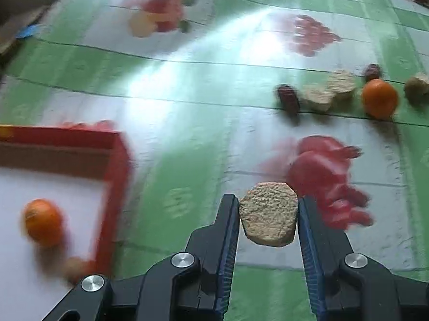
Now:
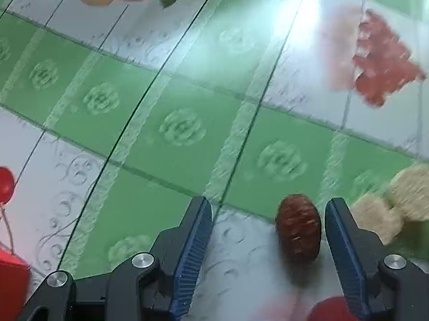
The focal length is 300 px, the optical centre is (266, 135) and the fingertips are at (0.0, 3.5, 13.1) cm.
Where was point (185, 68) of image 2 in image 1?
[203, 58]
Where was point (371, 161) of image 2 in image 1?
[313, 78]
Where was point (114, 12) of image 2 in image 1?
[155, 39]
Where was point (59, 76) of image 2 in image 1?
[129, 73]
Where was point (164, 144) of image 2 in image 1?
[202, 88]
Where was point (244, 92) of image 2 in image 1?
[237, 62]
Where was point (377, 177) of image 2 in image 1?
[317, 82]
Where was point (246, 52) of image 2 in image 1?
[233, 46]
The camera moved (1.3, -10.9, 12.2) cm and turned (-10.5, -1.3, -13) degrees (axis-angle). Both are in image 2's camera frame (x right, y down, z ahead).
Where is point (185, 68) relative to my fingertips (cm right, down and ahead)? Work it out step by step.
In image 1: (203, 58)
Lens distortion: small
Corrected for the turn = (203, 58) rotated by (10.5, 1.3, 13) degrees = (232, -16)
Shift in y = -16 − 68 = -84 px
Pixels from centre = -16 − 135 = -151 px
Depth = (focal length × move down − pixels from centre × move ahead) ÷ shift = (300 × (-10.9) − (-151) × 12.2) ÷ (-84) = (-3270 − (-1842.2)) ÷ (-84) = -1427.8 ÷ (-84) = 17.0 cm
Right of the camera ≈ -4.8 cm
Down from the camera ≈ -3.9 cm
From the fingertips = (right, down, depth) − fingertips = (-4.8, -3.9, 17.0) − (0.0, 3.5, 13.1) = (-4.8, -7.4, 3.9) cm
Is that point where the fingertips would close? no
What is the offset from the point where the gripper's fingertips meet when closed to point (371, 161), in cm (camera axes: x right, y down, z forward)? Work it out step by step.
In image 1: (313, 78)
Lens distortion: small
Corrected for the turn = (313, 78) rotated by (10.5, 1.3, 13) degrees = (341, 32)
Shift in y = 32 − 161 = -129 px
Pixels from centre = 32 − 135 = -103 px
Depth = (focal length × move down − pixels from centre × move ahead) ÷ shift = (300 × (-10.9) − (-103) × 12.2) ÷ (-129) = (-3270 − (-1256.6)) ÷ (-129) = -2013.4 ÷ (-129) = 15.6 cm
Right of the camera ≈ 5.7 cm
Down from the camera ≈ 1.4 cm
From the fingertips = (right, down, depth) − fingertips = (5.7, 1.4, 15.6) − (0.0, 3.5, 13.1) = (5.7, -2.1, 2.5) cm
Is that point where the fingertips would close? no
